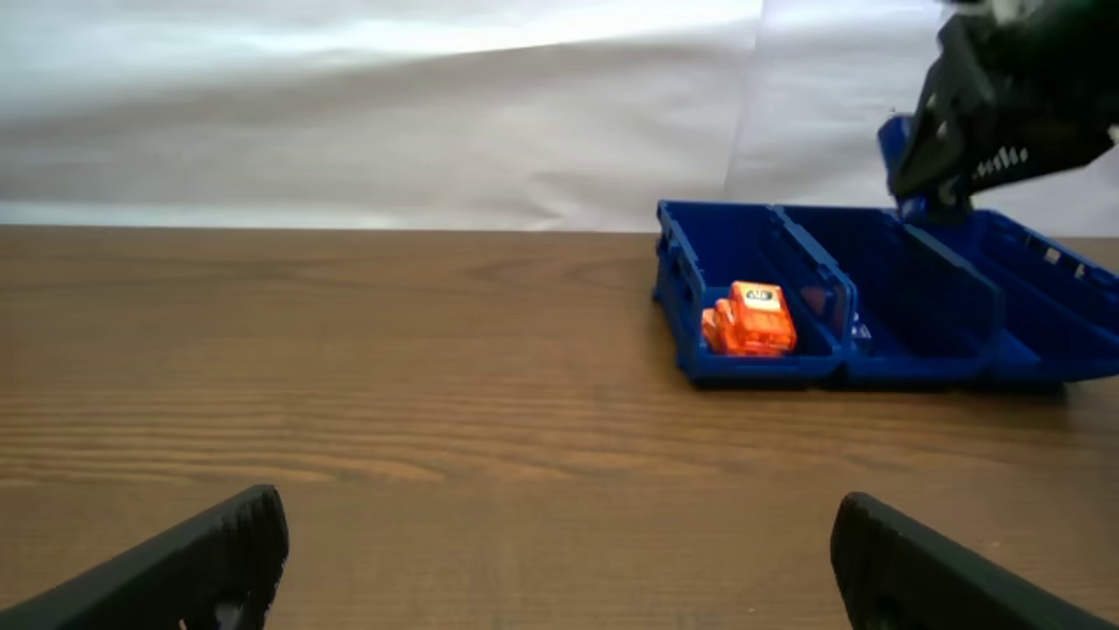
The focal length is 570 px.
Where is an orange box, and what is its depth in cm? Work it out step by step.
Location: (754, 322)
Opposite edges: (736, 323), (787, 310)
Size in pixels = √((787 − 736)² + (323 − 310)²) = 53 px
Real size ≈ 3.8 cm
Distance = focal length × real size ÷ size in pixels = 570 × 3.8 ÷ 53 = 40.9 cm
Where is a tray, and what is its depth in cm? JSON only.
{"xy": [768, 357], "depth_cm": 37.1}
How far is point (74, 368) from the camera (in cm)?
39.8
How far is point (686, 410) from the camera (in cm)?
37.8
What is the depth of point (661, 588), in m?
0.268
